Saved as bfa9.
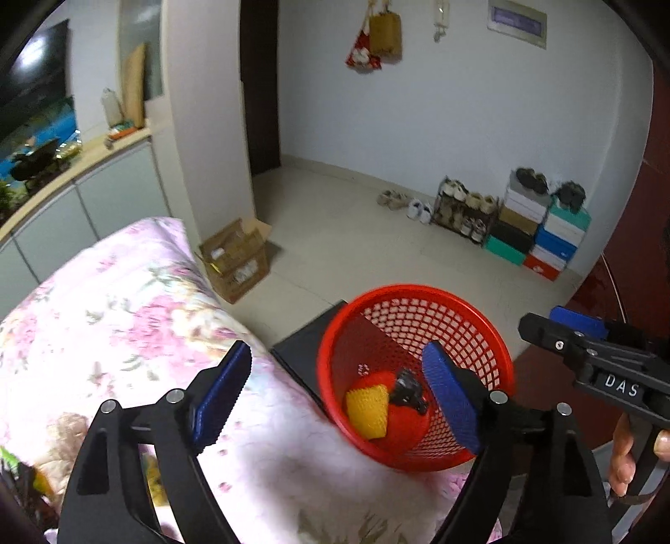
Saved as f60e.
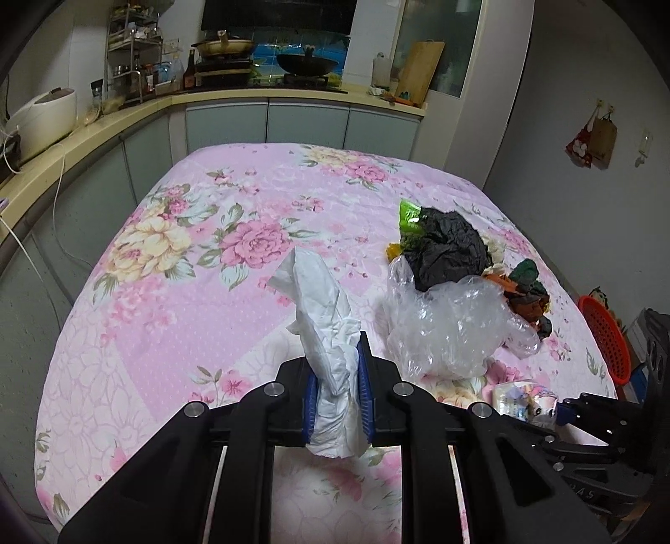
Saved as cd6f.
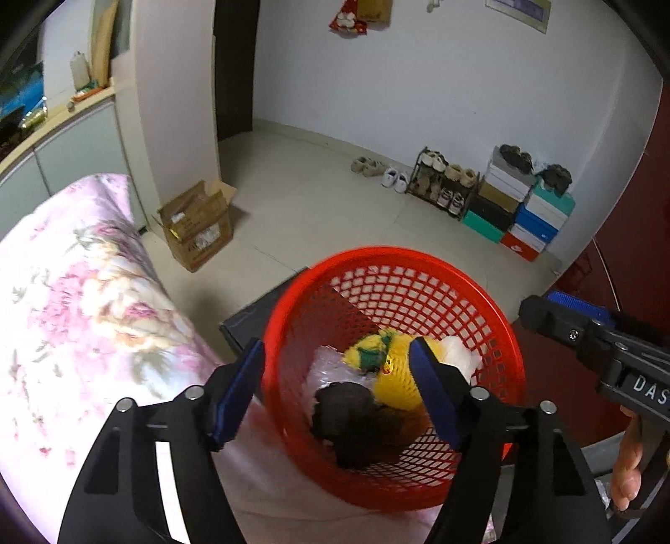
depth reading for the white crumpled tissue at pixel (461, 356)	211 millimetres
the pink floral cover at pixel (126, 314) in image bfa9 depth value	223 millimetres
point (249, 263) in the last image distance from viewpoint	1041 millimetres
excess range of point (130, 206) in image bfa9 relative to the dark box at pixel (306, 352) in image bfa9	420 millimetres
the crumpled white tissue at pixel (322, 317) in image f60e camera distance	98 millimetres
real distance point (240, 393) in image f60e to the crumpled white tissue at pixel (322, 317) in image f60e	99 millimetres
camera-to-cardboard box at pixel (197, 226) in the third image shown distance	871 millimetres
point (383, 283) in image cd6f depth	242 millimetres
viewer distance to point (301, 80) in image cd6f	1542 millimetres
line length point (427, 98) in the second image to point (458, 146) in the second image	321 millimetres
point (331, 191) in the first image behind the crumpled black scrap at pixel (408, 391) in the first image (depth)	1569 millimetres
